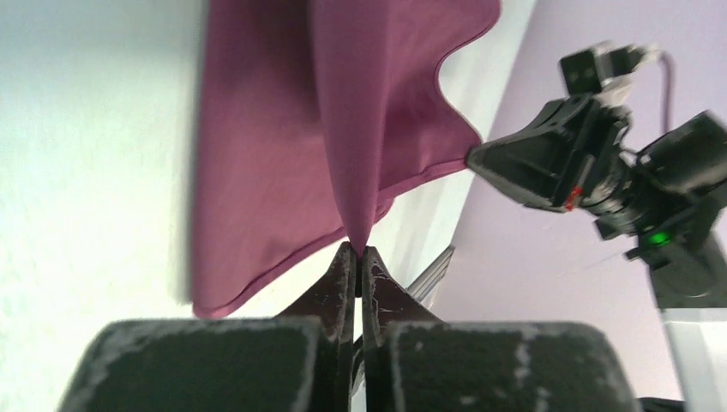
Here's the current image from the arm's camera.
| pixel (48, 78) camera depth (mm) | 114 |
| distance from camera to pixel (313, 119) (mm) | 223 |
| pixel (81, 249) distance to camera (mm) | 143 |
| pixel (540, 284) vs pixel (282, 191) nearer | pixel (282, 191) |
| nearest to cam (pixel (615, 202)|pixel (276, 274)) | pixel (276, 274) |
